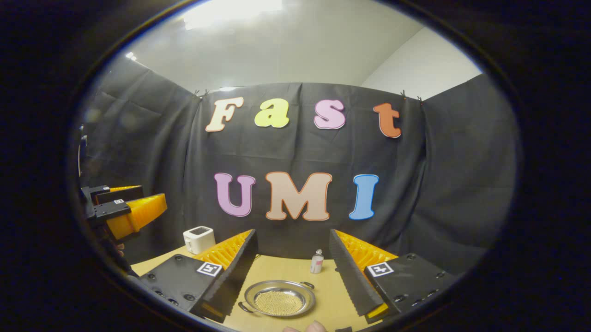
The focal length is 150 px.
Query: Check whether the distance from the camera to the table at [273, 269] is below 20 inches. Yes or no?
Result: No.
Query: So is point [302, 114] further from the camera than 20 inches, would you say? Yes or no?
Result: Yes.
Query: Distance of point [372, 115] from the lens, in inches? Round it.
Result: Point [372, 115] sits about 32 inches away.
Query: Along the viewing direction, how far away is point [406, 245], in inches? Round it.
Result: Somewhere near 26 inches.
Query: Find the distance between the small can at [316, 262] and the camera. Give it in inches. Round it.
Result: 24 inches.
